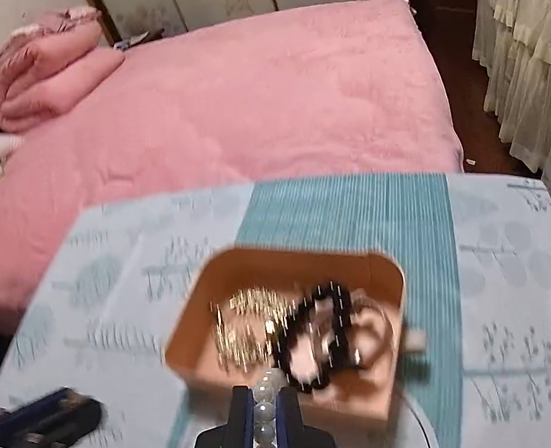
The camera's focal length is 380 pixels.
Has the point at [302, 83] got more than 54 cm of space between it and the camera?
yes
